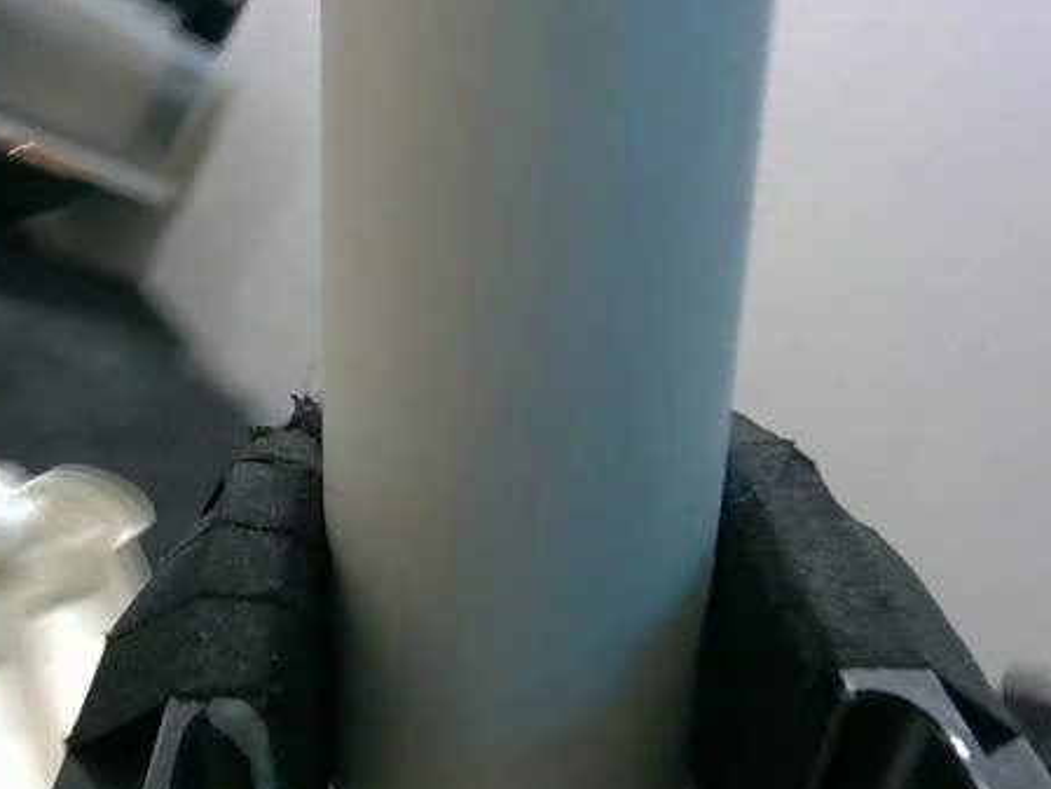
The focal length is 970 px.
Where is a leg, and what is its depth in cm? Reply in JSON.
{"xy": [534, 261], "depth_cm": 6.0}
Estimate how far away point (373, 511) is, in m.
0.07
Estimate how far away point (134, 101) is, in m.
0.92
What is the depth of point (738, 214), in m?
0.07
